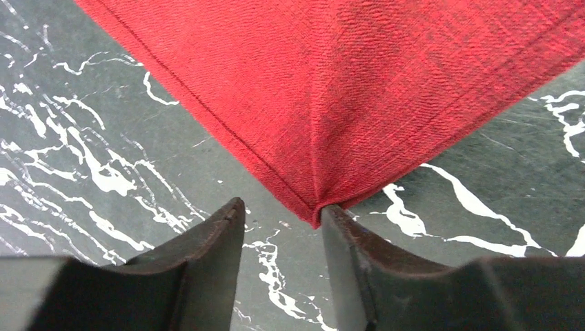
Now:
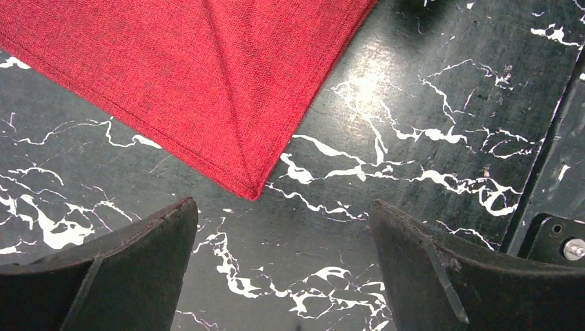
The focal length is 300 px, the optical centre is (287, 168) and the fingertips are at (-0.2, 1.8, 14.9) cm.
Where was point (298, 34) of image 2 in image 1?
out of view
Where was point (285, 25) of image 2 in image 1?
out of view
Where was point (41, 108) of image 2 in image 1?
[72, 26]
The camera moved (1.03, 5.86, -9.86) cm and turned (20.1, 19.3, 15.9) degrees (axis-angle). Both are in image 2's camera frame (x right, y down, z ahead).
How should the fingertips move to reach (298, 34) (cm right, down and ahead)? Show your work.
Same point in image 1: out of view, so can't triangulate
Estimated depth ~ 20.9 cm
Right of the camera = (x - centre x) * depth / focal length = (298 - 287) * 20.9 / 300 = 0.8 cm
Down from the camera = (y - centre y) * depth / focal length = (34 - 168) * 20.9 / 300 = -9.3 cm
From the fingertips = (right, down, depth) - fingertips = (0.8, -9.3, 20.9) - (-0.2, 1.8, 14.9) = (1.0, -11.1, 6.0) cm
Between the fingers? no
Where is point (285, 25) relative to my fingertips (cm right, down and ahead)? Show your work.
Same point in image 1: out of view, so can't triangulate
Estimated depth ~ 20.9 cm
Right of the camera = (x - centre x) * depth / focal length = (285 - 287) * 20.9 / 300 = -0.1 cm
Down from the camera = (y - centre y) * depth / focal length = (25 - 168) * 20.9 / 300 = -10.0 cm
From the fingertips = (right, down, depth) - fingertips = (-0.1, -10.0, 20.9) - (-0.2, 1.8, 14.9) = (0.1, -11.8, 6.0) cm
Between the fingers? no
